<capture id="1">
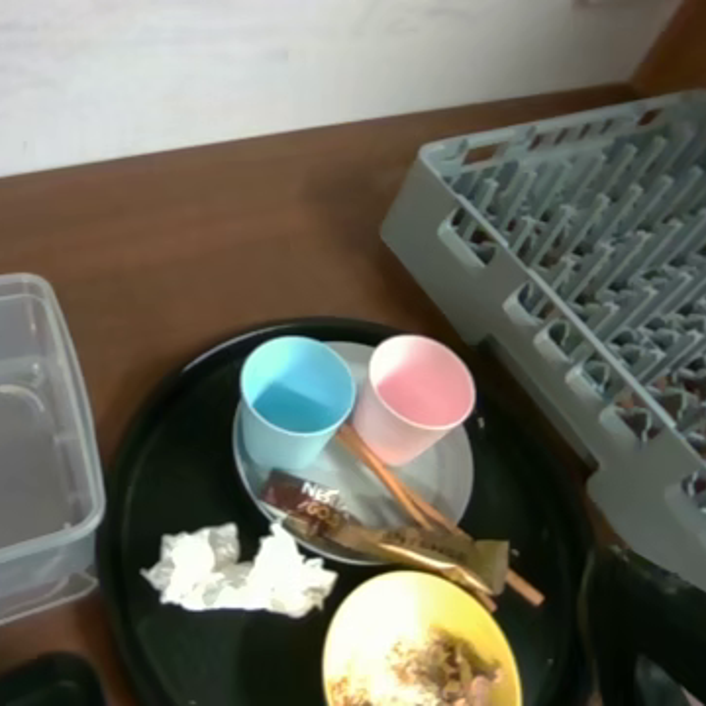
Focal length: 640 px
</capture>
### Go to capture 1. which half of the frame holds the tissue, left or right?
left

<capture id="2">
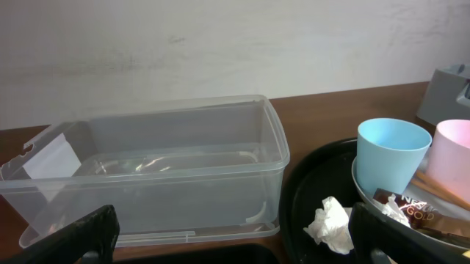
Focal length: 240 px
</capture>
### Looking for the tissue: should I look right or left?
right

